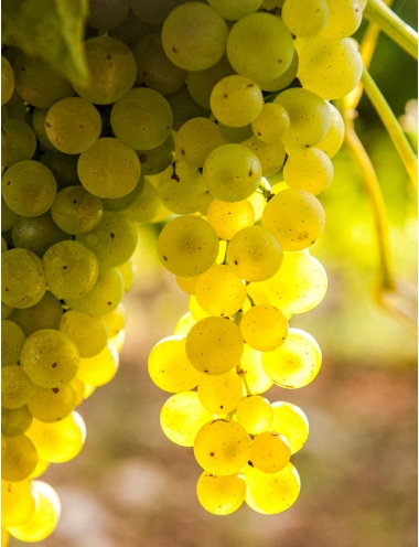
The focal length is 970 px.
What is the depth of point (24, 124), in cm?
25.1
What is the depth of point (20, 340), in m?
0.263
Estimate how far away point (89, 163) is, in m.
0.242
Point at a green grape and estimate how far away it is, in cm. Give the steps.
Position in the image: (259, 46)
Endpoints: (250, 13), (268, 78)
Span in pixels = sqrt((268 - 250)^2 + (78 - 13)^2) = 67 px
Actual span ≈ 1.6 cm
Depth = focal length * actual span / span in pixels = 970 * 1.6 / 67 = 23.2 cm
